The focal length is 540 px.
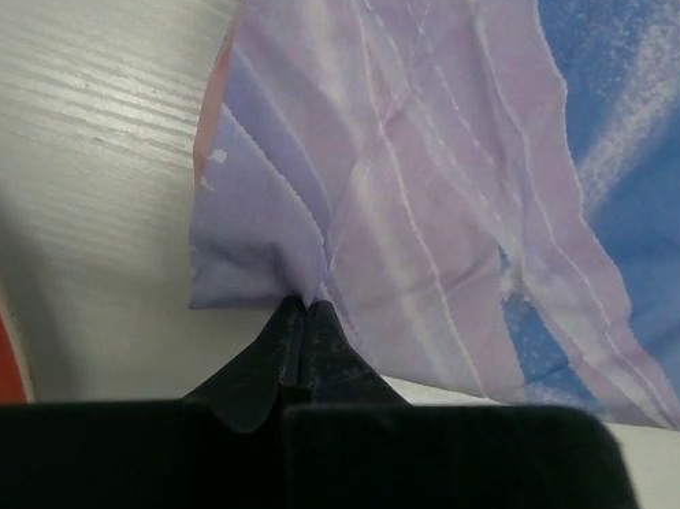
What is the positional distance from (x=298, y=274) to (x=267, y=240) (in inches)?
0.53

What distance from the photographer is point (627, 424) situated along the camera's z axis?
197 millimetres

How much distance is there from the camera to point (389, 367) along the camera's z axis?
0.17m

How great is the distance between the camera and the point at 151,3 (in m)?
0.15

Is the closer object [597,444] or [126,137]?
[597,444]

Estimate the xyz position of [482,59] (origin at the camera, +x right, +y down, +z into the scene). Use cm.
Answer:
(4.4, -6.0, 16.4)

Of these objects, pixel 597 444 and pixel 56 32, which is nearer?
pixel 597 444

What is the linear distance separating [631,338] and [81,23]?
20.4 centimetres

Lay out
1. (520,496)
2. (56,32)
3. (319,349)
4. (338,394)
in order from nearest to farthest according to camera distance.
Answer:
(520,496)
(338,394)
(319,349)
(56,32)

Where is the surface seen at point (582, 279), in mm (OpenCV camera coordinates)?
(82, 9, 182)

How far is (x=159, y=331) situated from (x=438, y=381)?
90mm

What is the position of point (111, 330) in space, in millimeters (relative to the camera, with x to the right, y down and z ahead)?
(-67, 22, 155)

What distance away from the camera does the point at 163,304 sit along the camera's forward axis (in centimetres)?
15.7

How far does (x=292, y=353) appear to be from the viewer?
105 millimetres

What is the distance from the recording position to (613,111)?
17.7 centimetres

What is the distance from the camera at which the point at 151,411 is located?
3.5 centimetres

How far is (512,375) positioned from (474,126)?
0.08 m

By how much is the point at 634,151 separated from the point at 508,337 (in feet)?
0.25

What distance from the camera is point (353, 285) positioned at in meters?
0.16

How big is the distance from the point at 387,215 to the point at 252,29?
6.6cm

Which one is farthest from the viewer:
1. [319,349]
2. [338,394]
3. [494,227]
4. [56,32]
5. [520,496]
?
[494,227]

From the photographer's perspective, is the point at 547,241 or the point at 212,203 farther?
the point at 547,241

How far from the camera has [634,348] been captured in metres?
0.19
